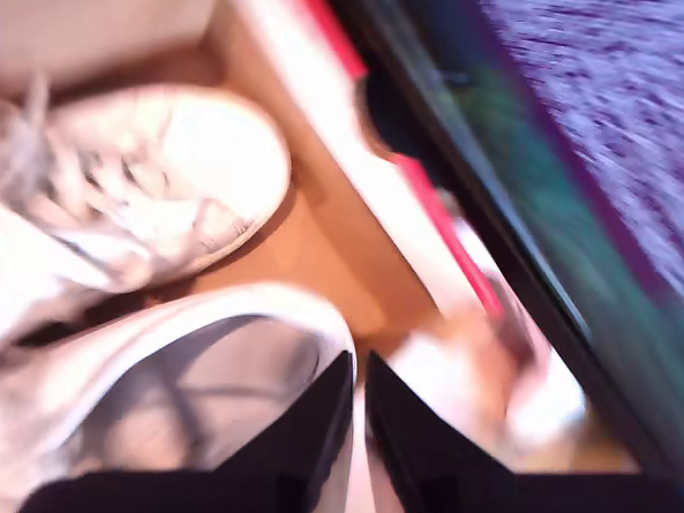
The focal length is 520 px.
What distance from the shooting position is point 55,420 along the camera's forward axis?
7.11 inches

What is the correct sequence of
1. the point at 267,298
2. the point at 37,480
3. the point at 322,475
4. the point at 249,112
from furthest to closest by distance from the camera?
the point at 249,112 → the point at 267,298 → the point at 37,480 → the point at 322,475

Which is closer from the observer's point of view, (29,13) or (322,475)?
(322,475)

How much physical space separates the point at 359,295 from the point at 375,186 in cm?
10.0

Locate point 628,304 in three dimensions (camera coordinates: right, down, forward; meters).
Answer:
(0.118, 0.020, 0.215)

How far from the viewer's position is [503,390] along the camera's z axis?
0.374m

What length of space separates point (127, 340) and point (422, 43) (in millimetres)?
170

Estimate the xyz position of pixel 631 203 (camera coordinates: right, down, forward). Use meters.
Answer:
(0.107, -0.020, 0.194)

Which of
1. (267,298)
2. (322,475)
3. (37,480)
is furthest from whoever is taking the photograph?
(267,298)

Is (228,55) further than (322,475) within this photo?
Yes

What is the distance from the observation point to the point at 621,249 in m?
0.205

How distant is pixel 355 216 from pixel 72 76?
6.50 inches

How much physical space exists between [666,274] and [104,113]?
0.280 metres

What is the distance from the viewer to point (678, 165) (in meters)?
0.177

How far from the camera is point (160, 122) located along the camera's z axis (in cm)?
29.8

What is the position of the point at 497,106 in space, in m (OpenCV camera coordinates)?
(0.064, -0.061, 0.214)

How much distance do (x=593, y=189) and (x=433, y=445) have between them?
6.03 inches

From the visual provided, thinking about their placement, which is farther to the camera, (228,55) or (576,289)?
(228,55)

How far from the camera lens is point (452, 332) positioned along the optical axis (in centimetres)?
25.2

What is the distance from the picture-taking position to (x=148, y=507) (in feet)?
0.175

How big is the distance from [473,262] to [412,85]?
8.4 cm

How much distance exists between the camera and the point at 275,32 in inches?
9.83

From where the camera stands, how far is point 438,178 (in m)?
0.237
